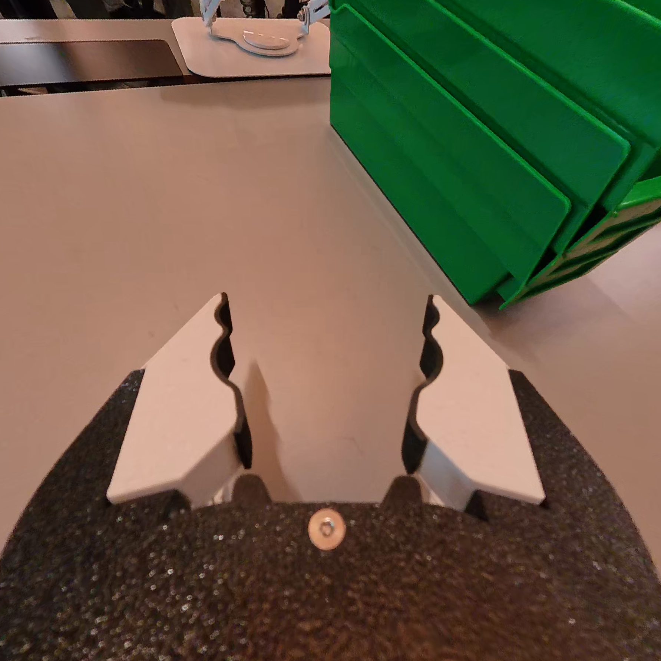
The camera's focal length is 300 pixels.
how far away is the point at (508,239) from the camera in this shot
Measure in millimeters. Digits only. 178
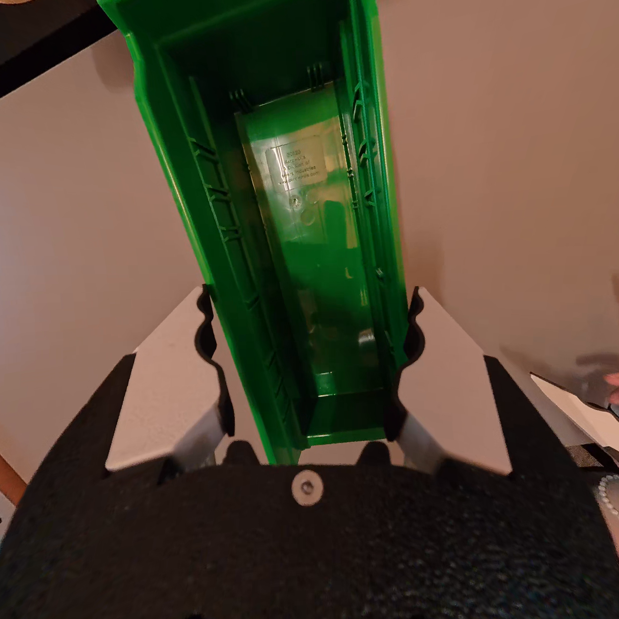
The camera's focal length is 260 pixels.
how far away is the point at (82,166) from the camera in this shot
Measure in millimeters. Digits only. 277
